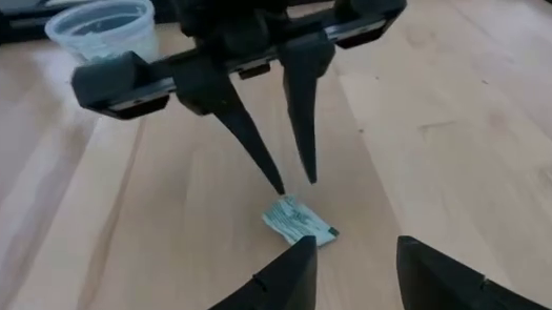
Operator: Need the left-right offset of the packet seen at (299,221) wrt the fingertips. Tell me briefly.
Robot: 2.5 centimetres left, approximately.
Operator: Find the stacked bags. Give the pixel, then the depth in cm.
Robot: The camera can't see the stacked bags from here.
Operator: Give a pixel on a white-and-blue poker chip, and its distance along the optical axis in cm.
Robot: I'd need a view that shows the white-and-blue poker chip, and this one doesn't.
